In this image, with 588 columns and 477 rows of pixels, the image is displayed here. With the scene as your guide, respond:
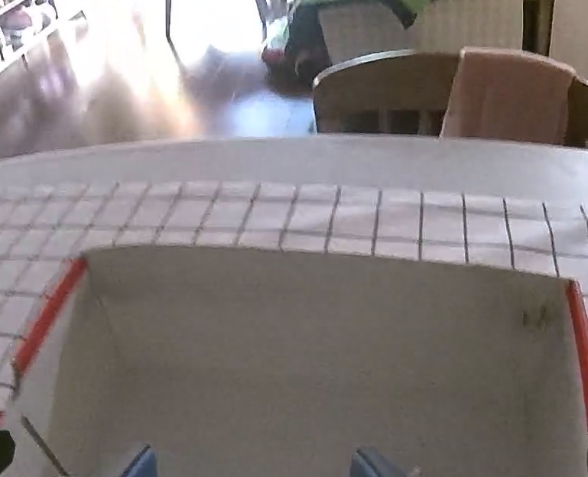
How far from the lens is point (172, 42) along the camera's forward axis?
3437mm

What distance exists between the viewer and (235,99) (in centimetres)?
263.9

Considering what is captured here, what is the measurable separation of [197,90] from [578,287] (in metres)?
2.71

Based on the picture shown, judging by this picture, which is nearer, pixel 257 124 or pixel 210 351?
pixel 210 351

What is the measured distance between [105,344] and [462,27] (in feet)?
5.59

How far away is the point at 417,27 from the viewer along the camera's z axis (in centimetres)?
170.6

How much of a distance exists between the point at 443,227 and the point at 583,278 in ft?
0.41

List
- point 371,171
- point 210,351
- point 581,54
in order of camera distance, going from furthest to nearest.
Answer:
point 581,54 > point 371,171 > point 210,351

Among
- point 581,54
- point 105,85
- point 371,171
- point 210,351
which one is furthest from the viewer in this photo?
point 105,85

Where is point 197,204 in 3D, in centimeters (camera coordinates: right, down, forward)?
(-9.0, -3.3, 53.1)

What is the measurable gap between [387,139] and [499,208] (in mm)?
154

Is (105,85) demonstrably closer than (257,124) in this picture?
No

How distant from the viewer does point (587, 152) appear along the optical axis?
1.832 feet

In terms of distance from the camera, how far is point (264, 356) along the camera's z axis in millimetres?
342

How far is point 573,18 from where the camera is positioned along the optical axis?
1.77 m

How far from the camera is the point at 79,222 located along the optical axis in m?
0.53

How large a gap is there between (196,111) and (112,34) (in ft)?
5.54

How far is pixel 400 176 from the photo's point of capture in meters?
0.54

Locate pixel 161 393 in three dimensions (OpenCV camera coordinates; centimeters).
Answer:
(-8.7, 10.0, 35.5)

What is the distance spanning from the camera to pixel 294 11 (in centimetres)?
182.5

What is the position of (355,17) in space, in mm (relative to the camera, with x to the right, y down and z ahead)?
(206, -724, 1748)

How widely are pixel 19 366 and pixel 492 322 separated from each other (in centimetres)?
24.6

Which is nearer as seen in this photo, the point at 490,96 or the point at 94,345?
the point at 94,345
